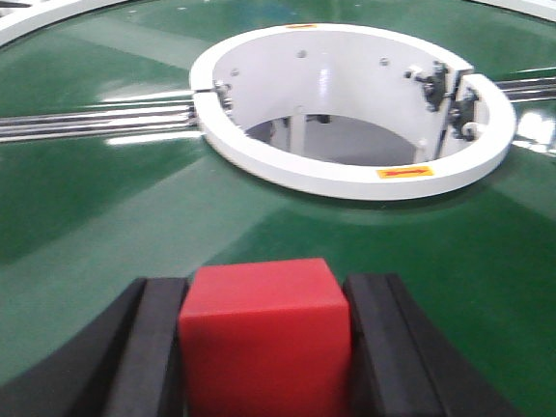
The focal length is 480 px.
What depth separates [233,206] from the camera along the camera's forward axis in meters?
0.68

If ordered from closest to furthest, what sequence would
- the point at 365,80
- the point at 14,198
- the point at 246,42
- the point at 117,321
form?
the point at 117,321 → the point at 14,198 → the point at 246,42 → the point at 365,80

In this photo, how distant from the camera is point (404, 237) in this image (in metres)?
0.64

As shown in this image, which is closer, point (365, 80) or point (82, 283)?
point (82, 283)

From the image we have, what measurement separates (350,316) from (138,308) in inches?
1.80

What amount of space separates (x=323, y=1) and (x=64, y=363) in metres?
1.52

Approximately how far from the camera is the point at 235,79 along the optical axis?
1.08m

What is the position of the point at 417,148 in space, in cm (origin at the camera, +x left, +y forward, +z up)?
(-33.2, 113.9, 14.4)

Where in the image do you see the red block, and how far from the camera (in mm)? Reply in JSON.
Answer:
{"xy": [264, 364], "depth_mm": 105}

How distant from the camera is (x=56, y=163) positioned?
74.6 centimetres

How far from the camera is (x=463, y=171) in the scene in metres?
0.70

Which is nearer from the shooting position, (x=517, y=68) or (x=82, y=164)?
(x=82, y=164)

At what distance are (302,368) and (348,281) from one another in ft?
0.07

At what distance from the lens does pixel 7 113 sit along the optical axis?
860 millimetres

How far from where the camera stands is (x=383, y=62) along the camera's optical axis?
113.8 cm

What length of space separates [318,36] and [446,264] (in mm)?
734

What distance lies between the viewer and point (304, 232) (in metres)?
0.64

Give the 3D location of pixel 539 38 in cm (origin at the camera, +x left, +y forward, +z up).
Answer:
(-67.1, 123.1, 43.9)
